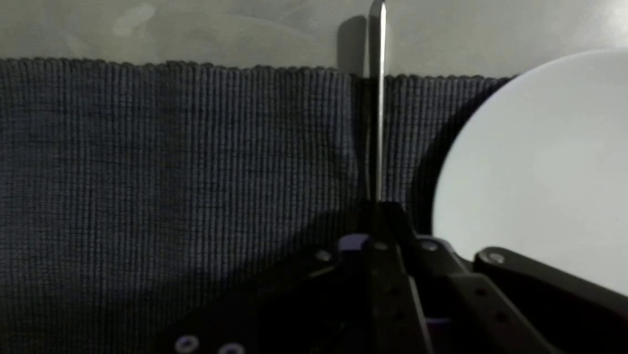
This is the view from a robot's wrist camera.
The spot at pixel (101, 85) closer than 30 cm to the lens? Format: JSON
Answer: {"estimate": true}
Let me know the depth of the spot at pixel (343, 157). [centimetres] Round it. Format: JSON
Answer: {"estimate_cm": 18}
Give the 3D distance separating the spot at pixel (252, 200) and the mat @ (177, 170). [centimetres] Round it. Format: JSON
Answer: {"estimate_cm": 4}
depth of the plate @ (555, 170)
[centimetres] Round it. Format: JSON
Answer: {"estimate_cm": 17}
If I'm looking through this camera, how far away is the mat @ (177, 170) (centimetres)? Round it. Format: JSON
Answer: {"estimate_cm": 18}
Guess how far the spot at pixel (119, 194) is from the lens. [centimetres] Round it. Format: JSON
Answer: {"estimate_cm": 19}
